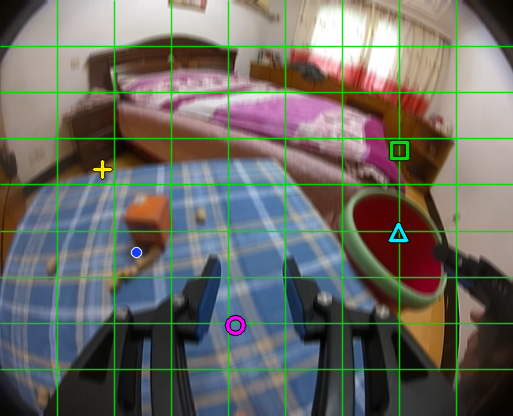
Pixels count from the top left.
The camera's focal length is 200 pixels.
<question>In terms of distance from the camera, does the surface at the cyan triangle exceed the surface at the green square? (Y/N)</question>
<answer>N</answer>
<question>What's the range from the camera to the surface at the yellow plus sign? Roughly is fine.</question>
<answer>approximately 1.22 metres</answer>
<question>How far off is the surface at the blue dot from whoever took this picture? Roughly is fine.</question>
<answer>approximately 0.21 metres</answer>
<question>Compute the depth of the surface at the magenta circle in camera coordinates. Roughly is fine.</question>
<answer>approximately 0.17 metres</answer>
